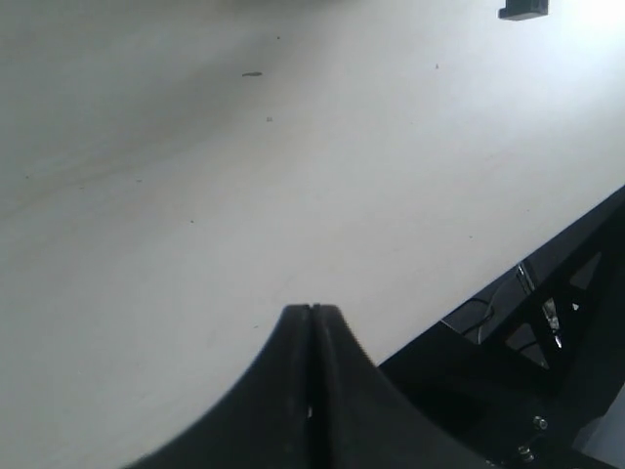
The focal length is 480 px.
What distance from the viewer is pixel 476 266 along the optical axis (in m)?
0.369

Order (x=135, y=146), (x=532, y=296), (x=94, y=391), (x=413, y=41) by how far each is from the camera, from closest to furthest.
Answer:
(x=94, y=391) < (x=135, y=146) < (x=413, y=41) < (x=532, y=296)

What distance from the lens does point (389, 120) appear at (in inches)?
14.04

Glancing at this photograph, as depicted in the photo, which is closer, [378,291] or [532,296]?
[378,291]

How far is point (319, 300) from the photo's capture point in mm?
322

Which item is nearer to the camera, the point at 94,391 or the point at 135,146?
the point at 94,391

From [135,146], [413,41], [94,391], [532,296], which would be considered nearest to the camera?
[94,391]

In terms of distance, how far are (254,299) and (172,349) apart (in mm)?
57

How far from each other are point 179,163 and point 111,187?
1.63 inches

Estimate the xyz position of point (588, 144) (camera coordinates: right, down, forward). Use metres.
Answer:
(0.242, -0.060, 0.423)

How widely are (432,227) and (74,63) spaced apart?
26.1 centimetres

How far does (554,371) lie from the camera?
48.2 centimetres

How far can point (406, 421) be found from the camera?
70 millimetres

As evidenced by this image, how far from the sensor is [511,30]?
0.407 m

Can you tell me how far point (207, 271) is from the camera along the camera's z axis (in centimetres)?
29.9

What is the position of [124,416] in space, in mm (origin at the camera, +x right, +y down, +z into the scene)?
(-106, 116, 275)

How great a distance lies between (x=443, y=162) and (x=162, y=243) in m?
0.214

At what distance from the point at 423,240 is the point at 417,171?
0.052 metres

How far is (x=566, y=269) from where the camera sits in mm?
488

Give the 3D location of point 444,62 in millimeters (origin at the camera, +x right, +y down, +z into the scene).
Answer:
(105, -118, 380)

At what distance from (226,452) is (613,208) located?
0.480m

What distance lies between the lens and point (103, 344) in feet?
0.903

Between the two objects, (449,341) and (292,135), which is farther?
(449,341)
